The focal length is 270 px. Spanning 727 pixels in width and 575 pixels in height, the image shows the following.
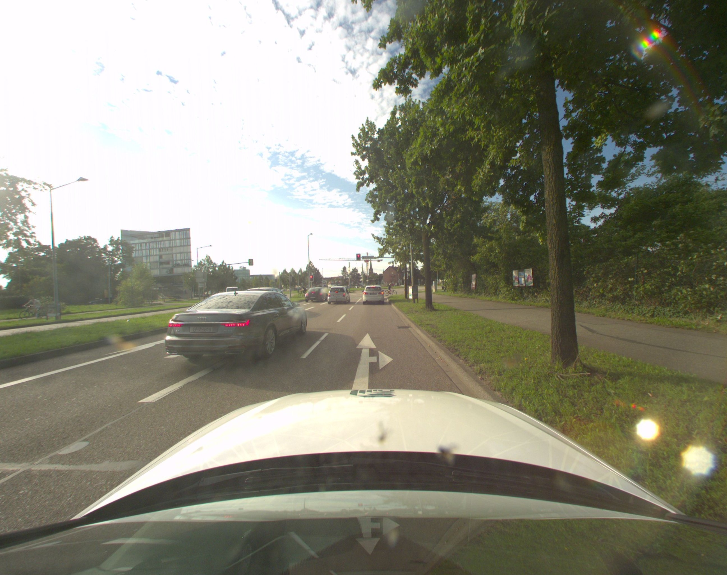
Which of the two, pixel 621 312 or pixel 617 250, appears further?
pixel 617 250

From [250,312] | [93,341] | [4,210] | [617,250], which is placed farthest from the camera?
[4,210]

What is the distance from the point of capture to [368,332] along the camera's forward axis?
356 inches

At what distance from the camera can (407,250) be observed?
23918 mm

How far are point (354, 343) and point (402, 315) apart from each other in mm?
6349

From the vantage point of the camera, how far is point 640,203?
9463 mm

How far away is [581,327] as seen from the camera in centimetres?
756

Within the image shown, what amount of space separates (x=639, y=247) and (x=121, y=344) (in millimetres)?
17617

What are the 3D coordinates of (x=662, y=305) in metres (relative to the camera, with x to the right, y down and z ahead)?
(8.26, 0.55, 7.64)

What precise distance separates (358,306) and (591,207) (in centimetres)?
1488

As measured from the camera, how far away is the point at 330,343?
24.4 feet

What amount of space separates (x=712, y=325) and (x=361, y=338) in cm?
829

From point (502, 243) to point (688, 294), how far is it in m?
9.65

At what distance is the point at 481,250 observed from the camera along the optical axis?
2069 cm

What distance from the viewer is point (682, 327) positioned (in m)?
6.57

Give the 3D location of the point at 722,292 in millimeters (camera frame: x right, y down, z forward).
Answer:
(8137, 145, 6245)

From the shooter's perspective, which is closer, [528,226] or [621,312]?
[621,312]

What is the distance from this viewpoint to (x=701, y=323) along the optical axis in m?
6.47

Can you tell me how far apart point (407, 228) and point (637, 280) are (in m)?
9.29

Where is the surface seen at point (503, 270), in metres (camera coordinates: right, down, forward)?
(8.05, -0.89, 16.20)

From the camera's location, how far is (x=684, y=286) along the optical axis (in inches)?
293

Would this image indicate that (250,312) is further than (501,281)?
No

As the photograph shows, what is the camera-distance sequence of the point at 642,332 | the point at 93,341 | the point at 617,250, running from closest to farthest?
the point at 642,332, the point at 93,341, the point at 617,250
